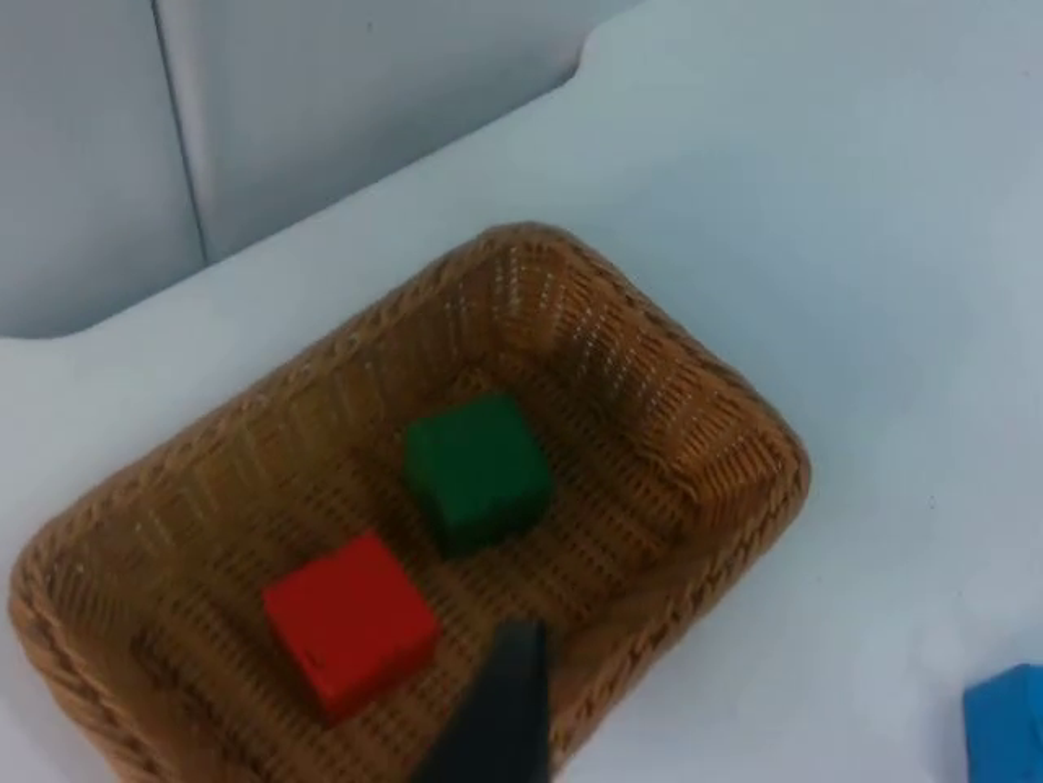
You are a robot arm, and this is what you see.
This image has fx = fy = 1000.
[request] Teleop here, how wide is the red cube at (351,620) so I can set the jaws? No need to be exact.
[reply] 51 millimeters
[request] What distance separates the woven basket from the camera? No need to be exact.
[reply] 462 millimeters
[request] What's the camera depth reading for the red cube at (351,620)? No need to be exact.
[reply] 374 millimeters
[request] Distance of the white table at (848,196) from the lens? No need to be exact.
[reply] 618 millimeters
